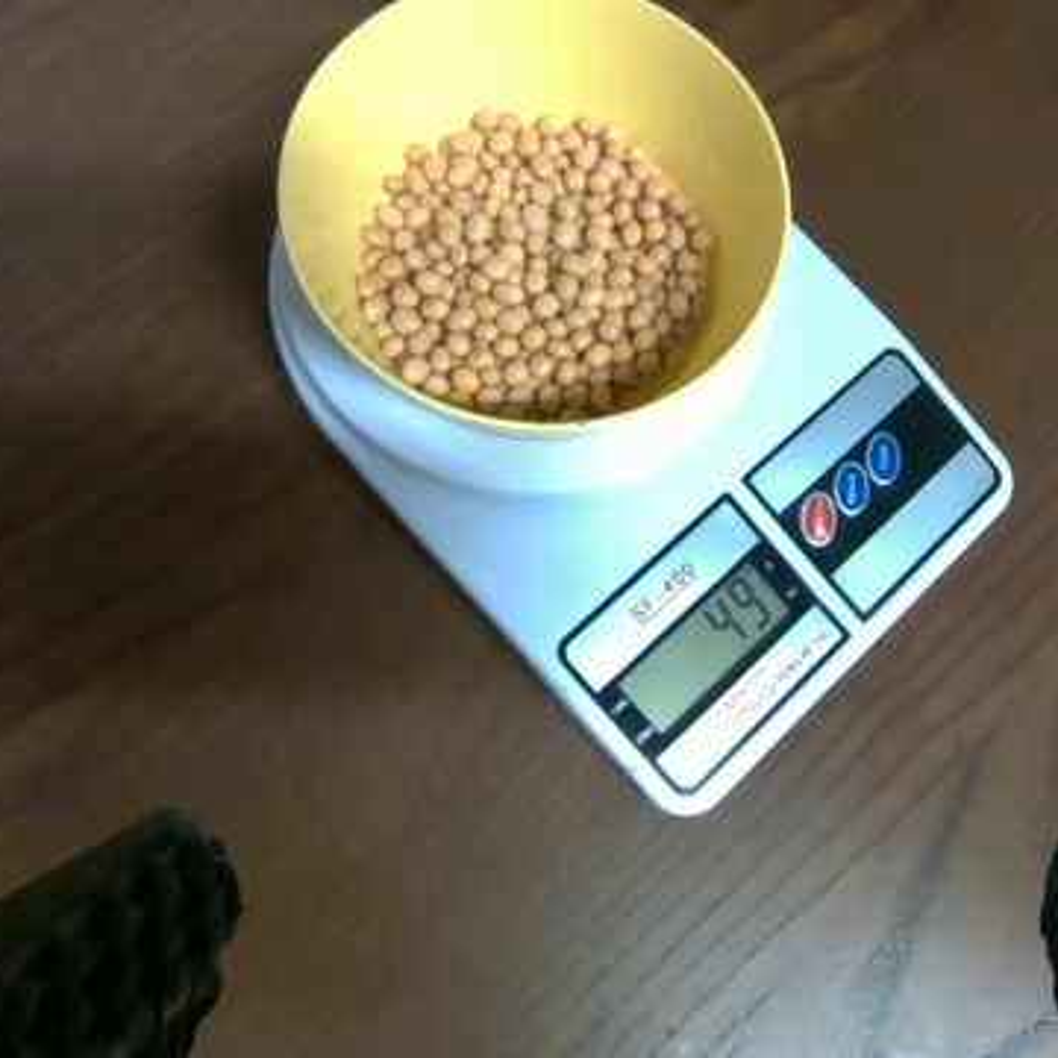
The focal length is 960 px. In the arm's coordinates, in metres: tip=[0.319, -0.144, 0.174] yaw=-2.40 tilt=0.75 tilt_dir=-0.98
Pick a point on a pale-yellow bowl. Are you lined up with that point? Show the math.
Pale-yellow bowl: at (530, 218)
Spot straight below the gripper: (551, 831)
Offset right in the image ≈ -0.014 m
Offset up in the image ≈ 0.158 m
Image right, in the arm's axes = (cos(yaw), sin(yaw)) = (cos(-2.40), sin(-2.40)) = (-0.737, -0.675)
Image up, in the arm's axes = (-sin(yaw), cos(yaw)) = (0.675, -0.737)
Move = offset right × image right + offset up × image up = -0.014 × (-0.737, -0.675) + 0.158 × (0.675, -0.737) = (0.117, -0.107) m
Target = tip + move = (0.319, -0.144) + (0.117, -0.107) = (0.436, -0.251) m
Distance to move = √(0.117² + (-0.107)²) = 0.159 m
Lined up (within 0.02 m)? 0.159 ≥ 0.02, so no
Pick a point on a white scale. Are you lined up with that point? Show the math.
White scale: at (877, 559)
Spot straight below the gripper: (551, 831)
Offset right in the image ≈ 0.093 m
Offset up in the image ≈ 0.078 m
Image right, in the arm's axes = (cos(yaw), sin(yaw)) = (cos(-2.40), sin(-2.40)) = (-0.737, -0.675)
Image up, in the arm's axes = (-sin(yaw), cos(yaw)) = (0.675, -0.737)
Move = offset right × image right + offset up × image up = 0.093 × (-0.737, -0.675) + 0.078 × (0.675, -0.737) = (-0.016, -0.120) m
Target = tip + move = (0.319, -0.144) + (-0.016, -0.120) = (0.303, -0.264) m
Distance to move = √((-0.016)² + (-0.120)²) = 0.121 m
Lined up (within 0.02 m)? 0.121 ≥ 0.02, so no
